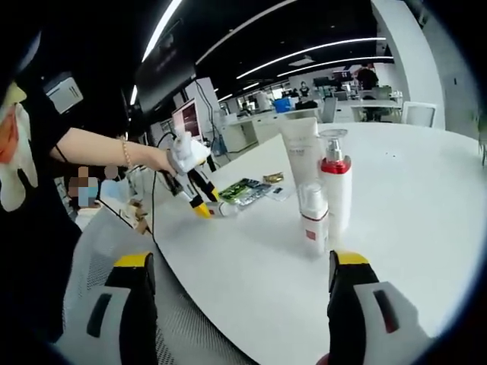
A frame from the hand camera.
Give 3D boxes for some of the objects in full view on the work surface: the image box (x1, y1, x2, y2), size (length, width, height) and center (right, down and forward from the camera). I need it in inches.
white bottle with red collar: [298, 179, 329, 255]; [1.3, 0.9, 4.8]; [3.7, 2.4, 7.5] in

